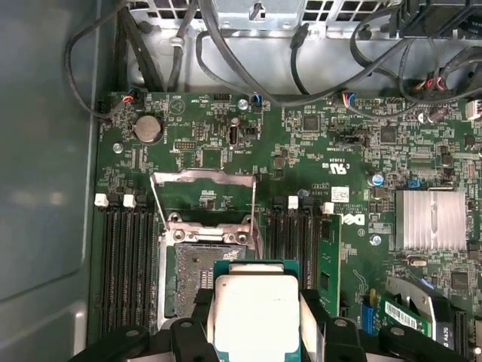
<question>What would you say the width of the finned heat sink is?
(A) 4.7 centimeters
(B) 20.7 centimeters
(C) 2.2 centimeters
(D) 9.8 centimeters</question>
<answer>(A)</answer>
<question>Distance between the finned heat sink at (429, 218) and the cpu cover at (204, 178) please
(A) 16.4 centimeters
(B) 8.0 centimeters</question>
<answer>(A)</answer>
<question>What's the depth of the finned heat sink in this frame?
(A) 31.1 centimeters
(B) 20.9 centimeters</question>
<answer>(B)</answer>
